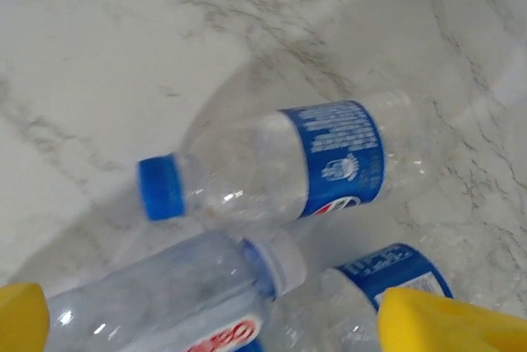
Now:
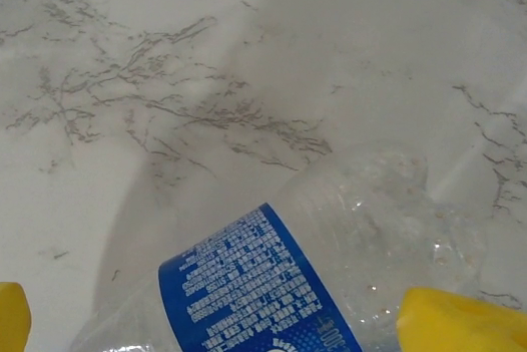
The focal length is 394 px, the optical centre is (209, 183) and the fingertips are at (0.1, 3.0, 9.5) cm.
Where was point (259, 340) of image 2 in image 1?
[341, 151]
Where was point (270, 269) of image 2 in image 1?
[354, 120]
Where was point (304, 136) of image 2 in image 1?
[347, 90]
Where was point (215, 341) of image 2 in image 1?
[318, 143]
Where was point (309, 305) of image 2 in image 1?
[371, 142]
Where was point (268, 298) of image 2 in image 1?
[350, 132]
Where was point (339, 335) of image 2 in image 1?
[378, 165]
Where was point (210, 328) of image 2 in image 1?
[317, 136]
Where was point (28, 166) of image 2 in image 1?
[171, 27]
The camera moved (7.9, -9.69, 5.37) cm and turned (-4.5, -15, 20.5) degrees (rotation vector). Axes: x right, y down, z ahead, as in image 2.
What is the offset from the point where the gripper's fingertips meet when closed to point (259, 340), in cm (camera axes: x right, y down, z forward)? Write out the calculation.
Match in image 1: (341, 151)
Lens distortion: small
Without the rotation = (341, 151) rotated by (4.5, 15, -20.5) degrees = (441, 43)
Disparity in y = 43 - 340 = -297 px
Pixels from centre = 43 - 183 = -140 px
Depth = (focal length · move down - pixels from centre · move ahead) / disparity = (394 · (-9.69) - (-140) · 5.37) / (-297) = (-3817.86 - (-751.8)) / (-297) = -3066.06 / (-297) = 10.3 cm
Right of the camera = (x - centre x) · depth / focal length = (259 - 209) · 10.3 / 394 = 1.3 cm
Down from the camera = (y - centre y) · depth / focal length = (340 - 183) · 10.3 / 394 = 4.1 cm
Offset = (right, down, depth) - fingertips = (1.3, 4.1, 10.3) - (0.1, 3.0, 9.5) = (1.2, 1.1, 0.8) cm
Is that point where the fingertips would close? maybe
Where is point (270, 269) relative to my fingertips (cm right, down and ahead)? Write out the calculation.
Match in image 1: (354, 120)
Lens distortion: small
Without the rotation = (354, 120) rotated by (4.5, 15, -20.5) degrees = (445, 2)
Disparity in y = 2 - 269 = -267 px
Pixels from centre = 2 - 183 = -181 px
Depth = (focal length · move down - pixels from centre · move ahead) / disparity = (394 · (-9.69) - (-181) · 5.37) / (-267) = (-3817.86 - (-971.97)) / (-267) = -2845.89 / (-267) = 10.7 cm
Right of the camera = (x - centre x) · depth / focal length = (270 - 209) · 10.7 / 394 = 1.7 cm
Down from the camera = (y - centre y) · depth / focal length = (269 - 183) · 10.7 / 394 = 2.3 cm
Offset = (right, down, depth) - fingertips = (1.7, 2.3, 10.7) - (0.1, 3.0, 9.5) = (1.6, -0.7, 1.2) cm
Is that point where the fingertips would close? maybe
